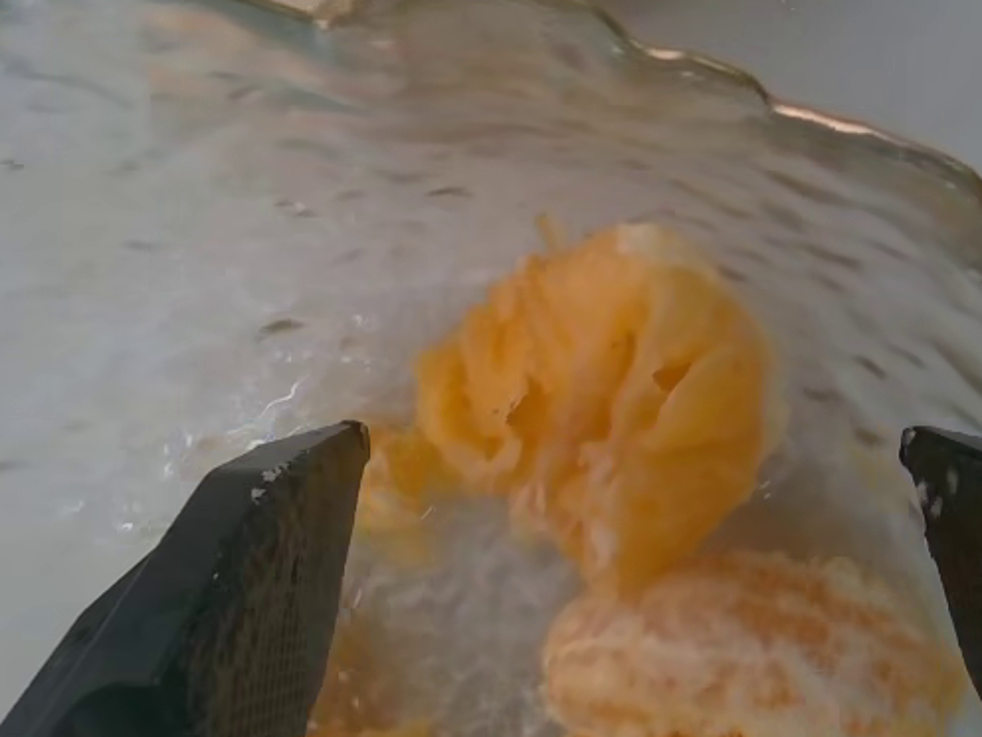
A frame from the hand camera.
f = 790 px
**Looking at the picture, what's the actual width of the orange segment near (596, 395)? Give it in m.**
0.048 meters

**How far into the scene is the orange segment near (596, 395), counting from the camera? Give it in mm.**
108 millimeters

